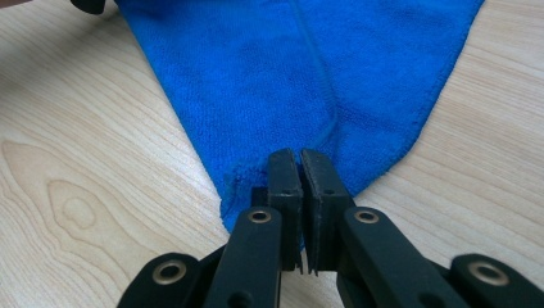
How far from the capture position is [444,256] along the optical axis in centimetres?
12.0

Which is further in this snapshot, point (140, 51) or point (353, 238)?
point (140, 51)

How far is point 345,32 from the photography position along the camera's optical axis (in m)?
0.192

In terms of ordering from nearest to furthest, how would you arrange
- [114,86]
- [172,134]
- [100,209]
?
[100,209] → [172,134] → [114,86]

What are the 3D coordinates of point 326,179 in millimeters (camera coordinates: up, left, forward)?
(-7, -17, 85)

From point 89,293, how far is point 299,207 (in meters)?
0.117

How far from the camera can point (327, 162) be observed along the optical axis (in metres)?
0.097

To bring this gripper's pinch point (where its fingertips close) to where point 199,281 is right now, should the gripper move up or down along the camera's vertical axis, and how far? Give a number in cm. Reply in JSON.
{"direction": "down", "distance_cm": 1.7}

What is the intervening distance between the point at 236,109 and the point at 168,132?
1.76 inches

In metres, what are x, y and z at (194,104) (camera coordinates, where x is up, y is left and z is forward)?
(0.031, 0.048, 0.174)

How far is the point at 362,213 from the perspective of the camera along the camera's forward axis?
0.072 metres

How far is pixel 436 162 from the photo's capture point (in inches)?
5.56

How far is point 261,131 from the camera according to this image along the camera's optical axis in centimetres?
16.0

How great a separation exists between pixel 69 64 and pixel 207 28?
0.114 metres

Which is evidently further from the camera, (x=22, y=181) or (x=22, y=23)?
(x=22, y=23)

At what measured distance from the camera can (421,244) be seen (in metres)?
0.123

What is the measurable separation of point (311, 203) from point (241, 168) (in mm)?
59

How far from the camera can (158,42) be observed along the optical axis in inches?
8.08

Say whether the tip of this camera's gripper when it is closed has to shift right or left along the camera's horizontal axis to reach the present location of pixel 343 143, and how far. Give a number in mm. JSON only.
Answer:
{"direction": "right", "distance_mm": 29}

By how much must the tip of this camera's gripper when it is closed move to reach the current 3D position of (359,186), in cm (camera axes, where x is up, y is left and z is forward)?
(-0.6, -3.2, 1.5)

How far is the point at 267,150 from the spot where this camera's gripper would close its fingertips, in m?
0.040

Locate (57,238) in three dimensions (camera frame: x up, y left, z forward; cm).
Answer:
(-4.4, 11.2, 14.5)

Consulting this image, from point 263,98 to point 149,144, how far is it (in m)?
0.075

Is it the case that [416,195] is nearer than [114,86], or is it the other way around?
[416,195]

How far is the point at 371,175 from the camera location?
13.0cm

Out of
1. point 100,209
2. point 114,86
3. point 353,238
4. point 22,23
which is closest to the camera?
point 353,238

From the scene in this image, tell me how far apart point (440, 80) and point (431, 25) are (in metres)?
0.048
